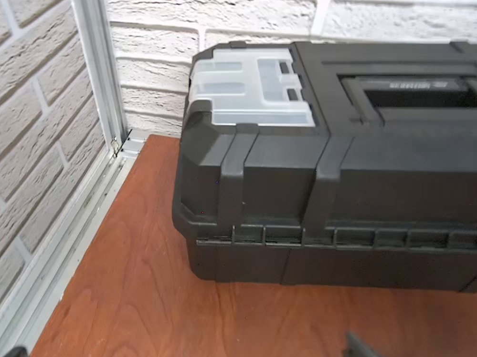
Aligning the TCP with the toolbox @ <384, 175> requires a shift to the right.
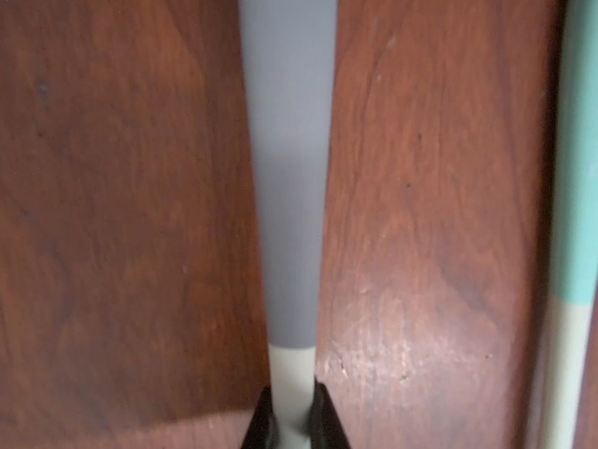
Aligning the TCP with the teal spatula @ <592, 140> requires a shift to the right.
